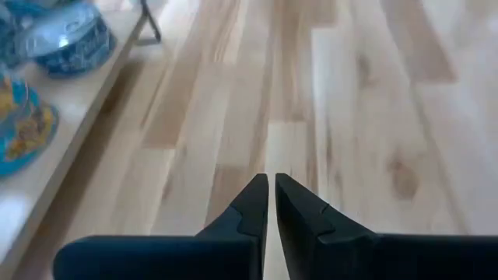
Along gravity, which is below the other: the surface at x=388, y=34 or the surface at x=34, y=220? The surface at x=388, y=34 is lower.
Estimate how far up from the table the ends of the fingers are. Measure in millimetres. I'd estimate 93 millimeters.
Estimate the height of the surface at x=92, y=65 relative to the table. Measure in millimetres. Its height is 49 millimeters.
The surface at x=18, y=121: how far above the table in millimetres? Its height is 74 millimeters.
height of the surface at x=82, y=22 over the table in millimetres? It's 77 millimeters up.
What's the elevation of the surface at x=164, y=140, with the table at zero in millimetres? It's 0 millimeters up.
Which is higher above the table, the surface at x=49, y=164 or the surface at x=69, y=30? The surface at x=69, y=30 is higher.
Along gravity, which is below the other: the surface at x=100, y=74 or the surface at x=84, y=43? It's the surface at x=100, y=74.
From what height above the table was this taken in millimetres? It's 196 millimeters up.
